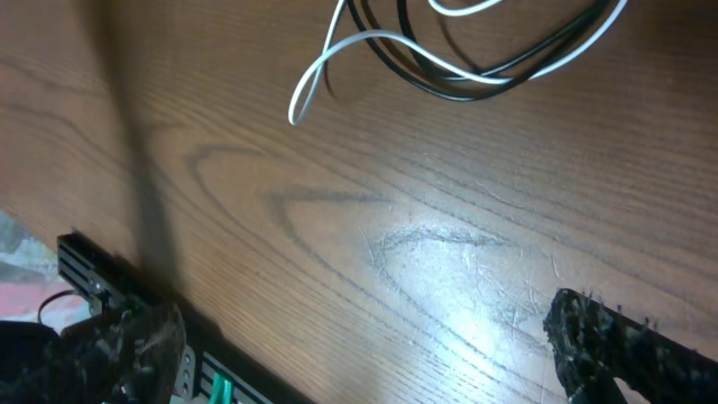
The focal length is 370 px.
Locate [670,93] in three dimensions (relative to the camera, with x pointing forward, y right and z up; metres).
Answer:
(0.169, 0.147, 0.050)

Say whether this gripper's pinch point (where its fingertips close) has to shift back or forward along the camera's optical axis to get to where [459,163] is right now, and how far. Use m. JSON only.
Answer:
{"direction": "forward", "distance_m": 0.128}

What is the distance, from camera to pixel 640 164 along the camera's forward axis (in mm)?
178

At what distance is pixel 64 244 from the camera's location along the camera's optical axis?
48.1 centimetres

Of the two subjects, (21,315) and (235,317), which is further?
(21,315)

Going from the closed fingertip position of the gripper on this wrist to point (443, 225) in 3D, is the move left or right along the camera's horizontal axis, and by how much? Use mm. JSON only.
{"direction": "right", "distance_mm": 57}

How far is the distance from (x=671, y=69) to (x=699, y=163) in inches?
1.79

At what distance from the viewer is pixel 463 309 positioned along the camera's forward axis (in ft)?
0.775

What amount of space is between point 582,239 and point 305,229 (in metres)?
0.189

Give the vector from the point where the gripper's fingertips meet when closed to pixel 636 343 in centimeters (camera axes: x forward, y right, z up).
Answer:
(-2.8, 5.2, 0.8)

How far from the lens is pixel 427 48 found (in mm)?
221

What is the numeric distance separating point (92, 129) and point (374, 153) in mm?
381

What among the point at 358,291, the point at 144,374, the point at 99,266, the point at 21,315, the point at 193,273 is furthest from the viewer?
the point at 21,315

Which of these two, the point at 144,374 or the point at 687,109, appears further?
the point at 687,109

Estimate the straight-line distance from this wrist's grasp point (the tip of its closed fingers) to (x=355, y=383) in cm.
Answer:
22.8

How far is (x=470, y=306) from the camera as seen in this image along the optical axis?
0.234m

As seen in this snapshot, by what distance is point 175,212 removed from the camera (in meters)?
0.376

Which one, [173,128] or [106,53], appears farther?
[106,53]

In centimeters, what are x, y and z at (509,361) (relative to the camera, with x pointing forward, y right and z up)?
(22.6, 9.7, -10.1)

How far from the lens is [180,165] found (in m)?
0.360

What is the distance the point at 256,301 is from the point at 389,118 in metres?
0.209

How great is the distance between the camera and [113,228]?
17.57 inches

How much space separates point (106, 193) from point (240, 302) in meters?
0.242

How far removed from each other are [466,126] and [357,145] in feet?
0.248

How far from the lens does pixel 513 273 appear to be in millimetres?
217

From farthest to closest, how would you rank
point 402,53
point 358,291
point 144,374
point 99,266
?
point 99,266, point 358,291, point 402,53, point 144,374

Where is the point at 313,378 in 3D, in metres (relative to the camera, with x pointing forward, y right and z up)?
(0.315, -0.037, -0.155)
